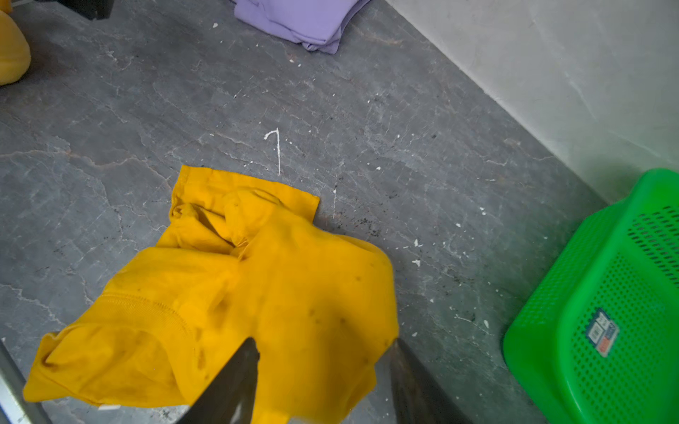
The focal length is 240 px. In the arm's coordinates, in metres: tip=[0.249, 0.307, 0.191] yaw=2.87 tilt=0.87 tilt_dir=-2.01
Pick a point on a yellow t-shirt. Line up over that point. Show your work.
Yellow t-shirt: at (241, 272)
Spot straight below the gripper: (297, 328)
Gap right in the image ~ -0.058 m
Gap up in the image ~ 0.046 m
Image right, in the arm's axes = (cos(yaw), sin(yaw)) = (cos(2.87), sin(2.87)) = (-0.963, 0.268)
Image up, in the arm's axes = (-sin(yaw), cos(yaw)) = (-0.268, -0.963)
Move = gap right * image right + gap up * image up = -0.058 * (-0.963, 0.268) + 0.046 * (-0.268, -0.963) = (0.044, -0.060) m
Target = tip + move = (0.249, 0.307) + (0.044, -0.060) = (0.293, 0.247) m
Length of the move = sqrt(0.044**2 + (-0.060)**2) = 0.074 m
Lined up before the move (within 0.02 m)? 0.074 >= 0.02, so no
